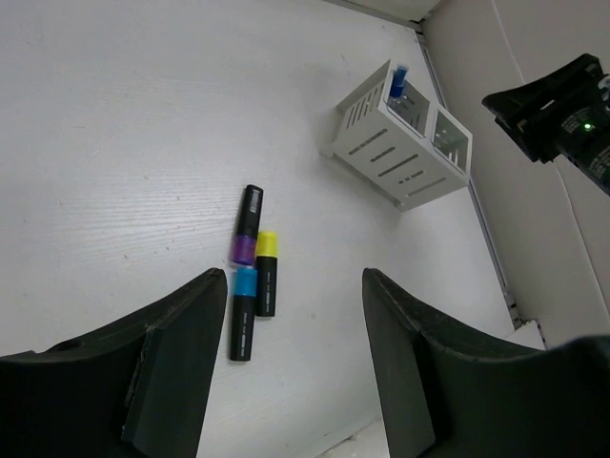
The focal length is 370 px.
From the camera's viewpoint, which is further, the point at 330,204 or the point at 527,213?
the point at 527,213

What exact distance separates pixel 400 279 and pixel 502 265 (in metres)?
0.343

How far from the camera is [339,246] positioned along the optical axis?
54.8 cm

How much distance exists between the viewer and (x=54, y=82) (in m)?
0.391

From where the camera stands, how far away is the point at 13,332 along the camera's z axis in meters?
0.320

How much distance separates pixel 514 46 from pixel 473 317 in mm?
545

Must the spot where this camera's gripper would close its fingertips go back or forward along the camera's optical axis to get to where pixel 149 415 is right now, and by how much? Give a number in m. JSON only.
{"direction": "back", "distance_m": 0.072}

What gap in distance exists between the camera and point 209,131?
1.570 feet

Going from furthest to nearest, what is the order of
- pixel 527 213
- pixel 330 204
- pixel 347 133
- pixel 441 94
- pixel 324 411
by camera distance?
pixel 441 94, pixel 527 213, pixel 330 204, pixel 347 133, pixel 324 411

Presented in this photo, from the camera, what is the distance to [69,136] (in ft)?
1.263

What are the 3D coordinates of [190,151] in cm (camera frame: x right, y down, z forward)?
(-14.4, -10.2, 45.7)

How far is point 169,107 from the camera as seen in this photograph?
1.498 feet

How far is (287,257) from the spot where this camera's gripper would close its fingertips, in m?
0.346

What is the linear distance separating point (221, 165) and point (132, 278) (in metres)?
0.177

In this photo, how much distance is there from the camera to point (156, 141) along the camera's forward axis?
1.432 ft

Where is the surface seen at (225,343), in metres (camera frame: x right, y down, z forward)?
(-0.093, 0.123, 0.419)

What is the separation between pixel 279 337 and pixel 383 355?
0.365 m

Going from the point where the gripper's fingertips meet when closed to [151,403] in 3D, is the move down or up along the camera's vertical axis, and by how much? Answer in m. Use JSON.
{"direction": "down", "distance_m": 0.020}

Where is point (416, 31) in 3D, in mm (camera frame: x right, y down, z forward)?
(254, -472, 859)

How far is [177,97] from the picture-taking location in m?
0.467

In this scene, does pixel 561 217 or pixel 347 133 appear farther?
pixel 561 217

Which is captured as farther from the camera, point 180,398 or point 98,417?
point 180,398

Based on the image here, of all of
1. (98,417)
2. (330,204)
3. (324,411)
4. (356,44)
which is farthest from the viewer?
(356,44)

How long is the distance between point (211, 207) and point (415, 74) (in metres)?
0.570

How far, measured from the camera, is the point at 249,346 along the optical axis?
421 millimetres

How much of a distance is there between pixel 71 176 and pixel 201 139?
0.507 ft

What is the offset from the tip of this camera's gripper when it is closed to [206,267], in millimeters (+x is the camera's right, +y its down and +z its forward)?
(-111, 22, 281)
